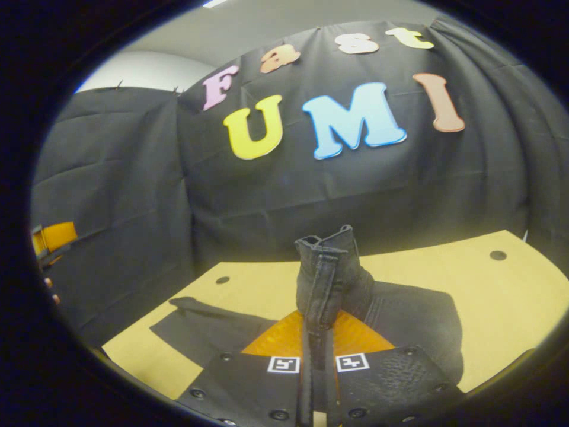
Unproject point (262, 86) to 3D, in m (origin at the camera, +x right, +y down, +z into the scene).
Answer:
(-0.138, -0.683, 0.715)

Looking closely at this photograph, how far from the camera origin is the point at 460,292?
0.217 metres

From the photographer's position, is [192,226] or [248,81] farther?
[192,226]

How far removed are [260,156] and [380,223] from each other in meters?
0.575

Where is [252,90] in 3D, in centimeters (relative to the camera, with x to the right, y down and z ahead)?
(-19.0, -68.2, 74.2)

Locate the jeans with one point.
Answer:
[408,314]

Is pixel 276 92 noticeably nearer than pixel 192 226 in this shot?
Yes

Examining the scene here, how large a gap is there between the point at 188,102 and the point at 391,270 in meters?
1.491

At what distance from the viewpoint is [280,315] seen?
35.4 cm

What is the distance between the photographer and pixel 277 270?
598 millimetres

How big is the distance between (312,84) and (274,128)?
275 mm

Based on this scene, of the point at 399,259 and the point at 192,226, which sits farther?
the point at 192,226

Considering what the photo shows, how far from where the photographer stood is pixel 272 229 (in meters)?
0.819

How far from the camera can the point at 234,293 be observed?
1.640ft

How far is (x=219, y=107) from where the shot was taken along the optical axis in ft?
2.776

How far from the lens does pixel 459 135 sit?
1.379 feet

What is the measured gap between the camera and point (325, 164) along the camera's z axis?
26.10 inches

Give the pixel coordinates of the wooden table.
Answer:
[503, 296]

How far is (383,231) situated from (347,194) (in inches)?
8.08
